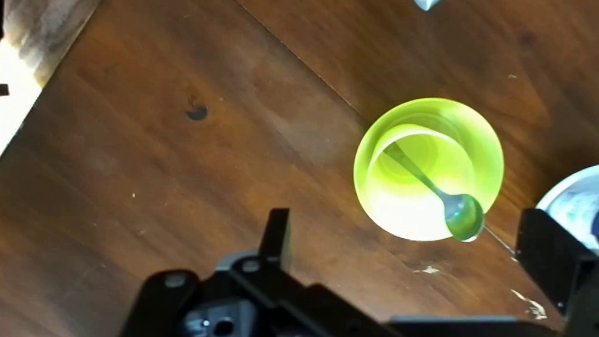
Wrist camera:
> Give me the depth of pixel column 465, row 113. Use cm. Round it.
Around 32 cm.
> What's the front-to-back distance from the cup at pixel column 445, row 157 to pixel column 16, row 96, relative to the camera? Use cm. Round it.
Around 82 cm.
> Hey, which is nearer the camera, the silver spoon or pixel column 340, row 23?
The silver spoon.
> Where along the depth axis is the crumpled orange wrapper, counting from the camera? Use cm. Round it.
No crumpled orange wrapper in this image.
